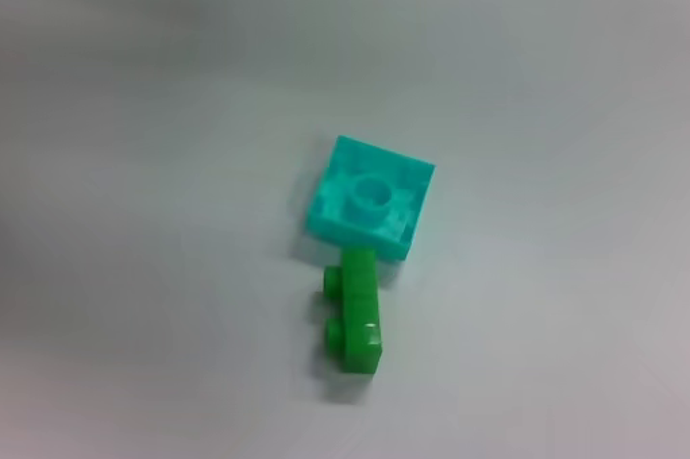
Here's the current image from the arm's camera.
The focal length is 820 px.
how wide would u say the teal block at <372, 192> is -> About 0.03 meters
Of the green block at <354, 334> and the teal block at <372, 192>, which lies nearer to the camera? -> The green block
